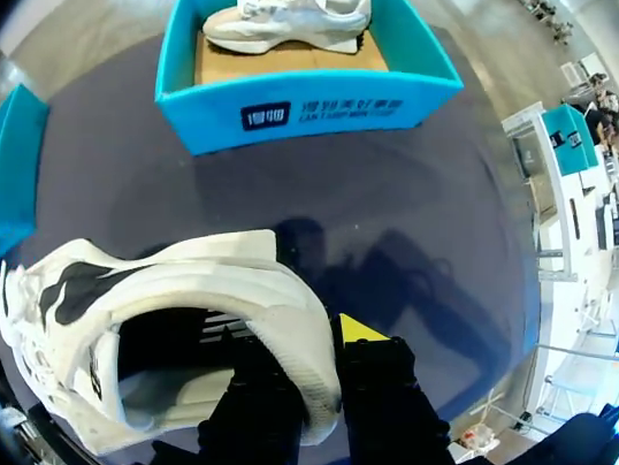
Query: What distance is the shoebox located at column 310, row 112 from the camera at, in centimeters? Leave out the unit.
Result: 26.6
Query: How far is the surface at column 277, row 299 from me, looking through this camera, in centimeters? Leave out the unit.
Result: 8.4
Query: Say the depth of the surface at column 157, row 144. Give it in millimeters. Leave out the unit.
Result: 297
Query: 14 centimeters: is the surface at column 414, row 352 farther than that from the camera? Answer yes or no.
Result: Yes.
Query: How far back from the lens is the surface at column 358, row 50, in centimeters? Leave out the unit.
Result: 36.1
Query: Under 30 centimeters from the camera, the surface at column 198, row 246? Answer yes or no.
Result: Yes.
